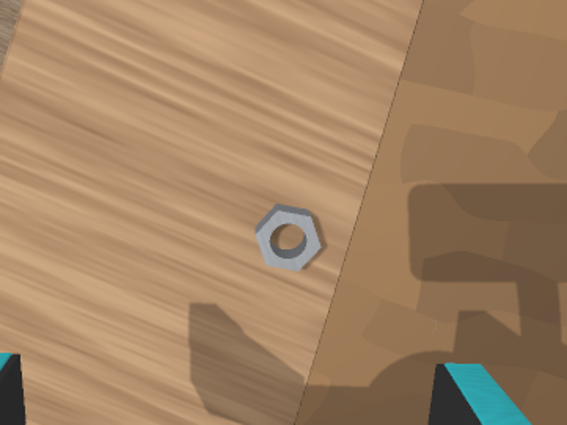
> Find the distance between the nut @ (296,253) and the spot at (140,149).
0.084m
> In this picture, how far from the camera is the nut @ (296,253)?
0.282m
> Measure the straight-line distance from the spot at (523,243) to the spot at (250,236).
0.124m
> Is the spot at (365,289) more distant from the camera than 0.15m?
yes
